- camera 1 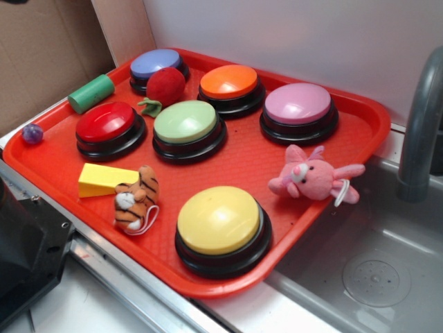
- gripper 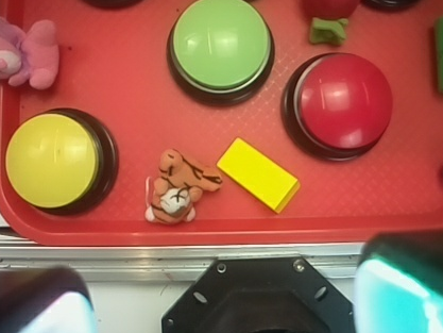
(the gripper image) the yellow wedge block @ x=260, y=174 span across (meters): 0.03
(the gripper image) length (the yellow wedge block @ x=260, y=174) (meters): 0.06
